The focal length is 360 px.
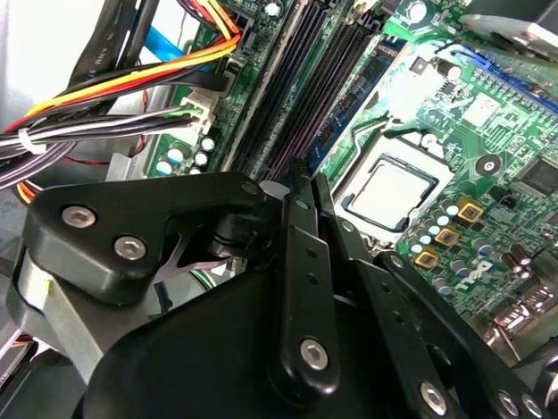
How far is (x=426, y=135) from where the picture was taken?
170mm

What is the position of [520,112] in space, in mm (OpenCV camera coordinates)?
(114, -46, 166)

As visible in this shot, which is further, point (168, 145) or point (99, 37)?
point (168, 145)

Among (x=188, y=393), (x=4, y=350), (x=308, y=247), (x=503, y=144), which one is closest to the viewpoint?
(x=188, y=393)

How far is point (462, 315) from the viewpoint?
0.780 ft

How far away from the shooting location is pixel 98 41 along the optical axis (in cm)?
10.3

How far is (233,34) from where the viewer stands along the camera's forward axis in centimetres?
12.7

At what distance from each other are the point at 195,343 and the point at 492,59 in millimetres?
144

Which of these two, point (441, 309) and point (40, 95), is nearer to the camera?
point (441, 309)

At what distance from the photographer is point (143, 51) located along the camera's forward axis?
0.408 ft

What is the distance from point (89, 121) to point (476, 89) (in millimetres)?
163

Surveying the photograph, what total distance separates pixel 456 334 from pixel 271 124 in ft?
0.38

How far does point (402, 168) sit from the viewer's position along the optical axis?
17.8cm

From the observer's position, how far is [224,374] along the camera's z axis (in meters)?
0.06

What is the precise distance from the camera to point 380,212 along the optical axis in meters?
0.19

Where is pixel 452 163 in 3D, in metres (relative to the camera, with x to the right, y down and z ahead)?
(0.088, -0.024, 0.180)

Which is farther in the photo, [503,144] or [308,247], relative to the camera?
[503,144]

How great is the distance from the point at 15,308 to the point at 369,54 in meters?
0.15

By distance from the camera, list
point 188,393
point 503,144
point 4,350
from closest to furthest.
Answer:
point 188,393, point 4,350, point 503,144

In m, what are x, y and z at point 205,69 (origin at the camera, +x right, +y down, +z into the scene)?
(-0.028, -0.054, 0.134)

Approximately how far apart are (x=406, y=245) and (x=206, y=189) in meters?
0.14

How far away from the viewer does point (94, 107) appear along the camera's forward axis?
0.12 meters
